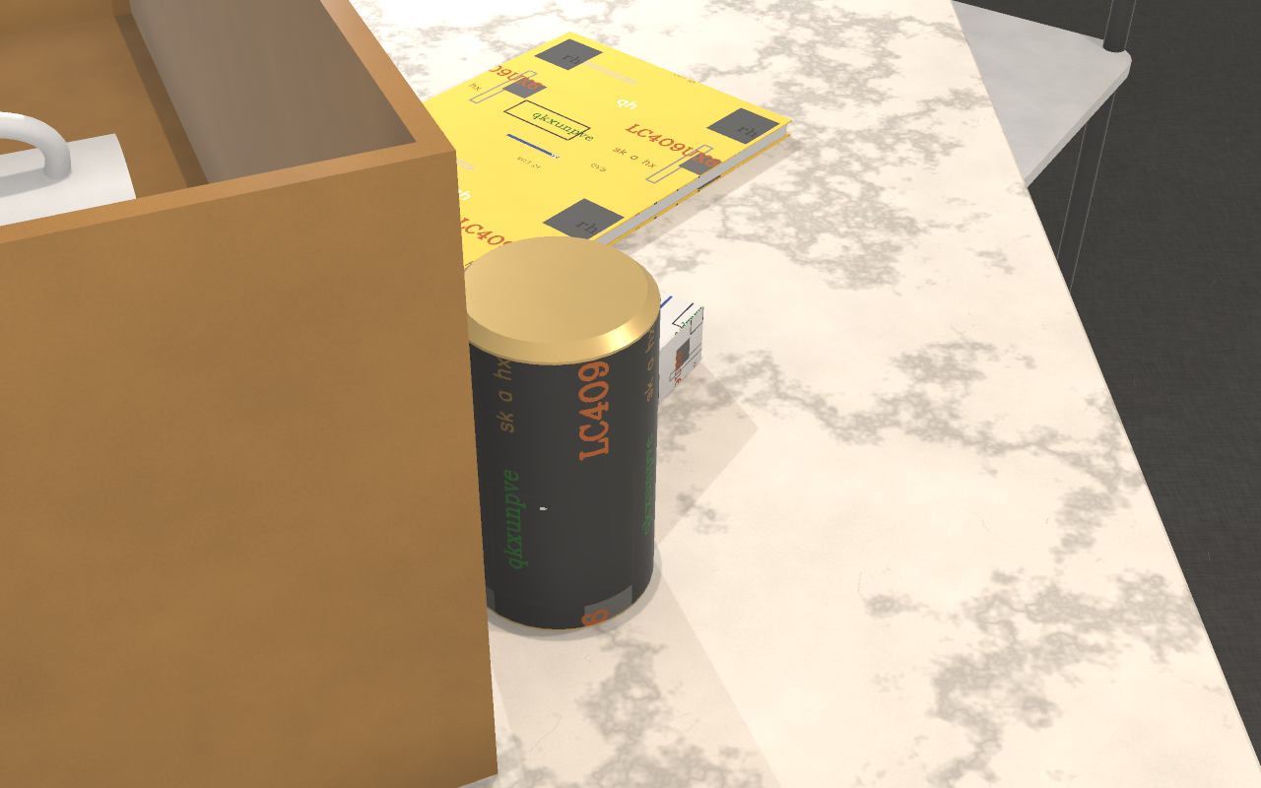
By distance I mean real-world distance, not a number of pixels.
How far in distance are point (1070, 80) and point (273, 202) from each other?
172.0cm

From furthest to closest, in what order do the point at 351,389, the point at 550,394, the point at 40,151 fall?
the point at 40,151
the point at 550,394
the point at 351,389

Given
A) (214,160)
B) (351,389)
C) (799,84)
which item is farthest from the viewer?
(799,84)

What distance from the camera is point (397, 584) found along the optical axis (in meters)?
0.418

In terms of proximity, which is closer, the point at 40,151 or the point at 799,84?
the point at 40,151

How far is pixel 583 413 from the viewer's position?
1.535 feet

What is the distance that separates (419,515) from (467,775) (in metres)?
0.111

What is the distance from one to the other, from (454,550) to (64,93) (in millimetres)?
519

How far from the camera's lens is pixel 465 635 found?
441 millimetres

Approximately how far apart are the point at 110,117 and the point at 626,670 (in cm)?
45.7

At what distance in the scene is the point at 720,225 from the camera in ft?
2.410

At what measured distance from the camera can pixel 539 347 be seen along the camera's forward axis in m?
0.455

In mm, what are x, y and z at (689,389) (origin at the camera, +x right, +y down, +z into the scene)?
(24, -2, 636)

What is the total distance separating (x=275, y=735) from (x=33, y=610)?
86 mm

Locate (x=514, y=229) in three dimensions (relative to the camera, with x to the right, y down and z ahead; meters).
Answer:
(-0.053, -0.076, 0.713)

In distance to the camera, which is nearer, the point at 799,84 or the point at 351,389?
the point at 351,389

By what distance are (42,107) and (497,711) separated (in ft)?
1.569

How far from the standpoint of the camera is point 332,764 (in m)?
0.449

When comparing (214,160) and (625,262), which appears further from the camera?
(214,160)

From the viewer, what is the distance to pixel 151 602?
15.19 inches

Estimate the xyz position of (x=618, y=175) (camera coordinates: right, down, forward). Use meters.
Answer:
(-0.006, -0.105, 0.752)

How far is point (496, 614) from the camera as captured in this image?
531 mm

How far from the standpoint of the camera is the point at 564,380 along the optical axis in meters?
0.459
